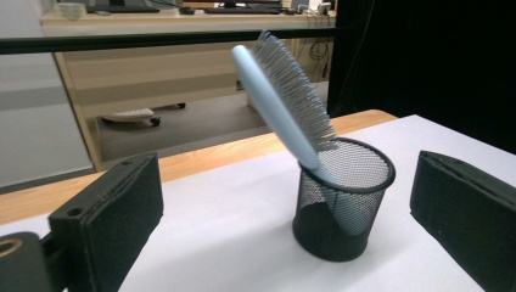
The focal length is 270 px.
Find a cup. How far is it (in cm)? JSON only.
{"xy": [337, 207], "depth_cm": 23.2}
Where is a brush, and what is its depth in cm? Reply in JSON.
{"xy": [276, 83], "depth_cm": 18.2}
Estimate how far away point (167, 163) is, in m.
0.441
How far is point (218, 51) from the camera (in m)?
1.375
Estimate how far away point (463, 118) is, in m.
1.187
